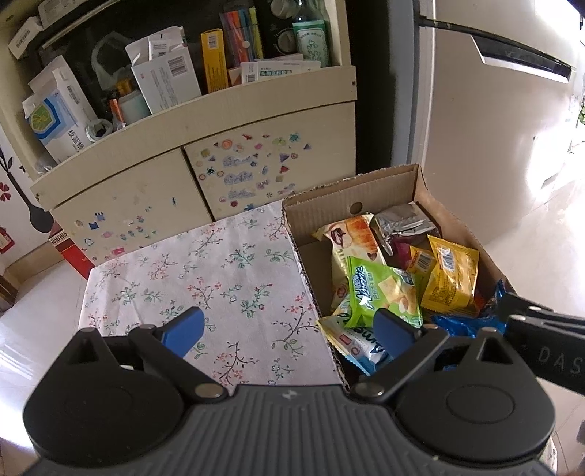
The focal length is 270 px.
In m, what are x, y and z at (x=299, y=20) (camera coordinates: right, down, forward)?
(0.016, -0.330, 0.299)

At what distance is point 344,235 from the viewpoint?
0.293m

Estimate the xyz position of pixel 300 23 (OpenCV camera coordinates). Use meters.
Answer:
(0.016, -0.324, 0.299)

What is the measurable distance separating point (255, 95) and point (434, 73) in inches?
9.40

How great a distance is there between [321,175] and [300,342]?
283mm

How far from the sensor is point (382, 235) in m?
0.314

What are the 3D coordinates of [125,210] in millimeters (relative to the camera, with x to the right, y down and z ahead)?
(-260, -56, 376)

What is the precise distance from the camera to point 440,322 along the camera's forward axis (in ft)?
0.687

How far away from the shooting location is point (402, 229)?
1.024ft

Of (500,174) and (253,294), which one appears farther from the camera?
(500,174)

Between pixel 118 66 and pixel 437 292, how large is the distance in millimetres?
520

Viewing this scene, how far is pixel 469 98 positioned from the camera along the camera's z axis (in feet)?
0.941

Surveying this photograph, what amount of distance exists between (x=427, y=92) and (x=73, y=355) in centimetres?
41.7

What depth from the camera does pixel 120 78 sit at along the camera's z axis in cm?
30.4

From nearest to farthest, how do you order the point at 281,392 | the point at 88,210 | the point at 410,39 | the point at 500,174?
the point at 281,392 → the point at 410,39 → the point at 88,210 → the point at 500,174

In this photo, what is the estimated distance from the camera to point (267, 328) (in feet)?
0.987

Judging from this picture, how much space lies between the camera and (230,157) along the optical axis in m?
0.378

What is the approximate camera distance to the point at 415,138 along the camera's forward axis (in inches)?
14.71

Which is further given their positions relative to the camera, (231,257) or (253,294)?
(231,257)

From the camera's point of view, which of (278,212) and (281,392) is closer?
(281,392)

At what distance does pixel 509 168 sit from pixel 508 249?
1.074ft

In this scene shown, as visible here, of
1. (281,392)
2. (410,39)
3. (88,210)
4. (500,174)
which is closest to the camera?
(281,392)

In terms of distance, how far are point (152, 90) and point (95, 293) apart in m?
0.343
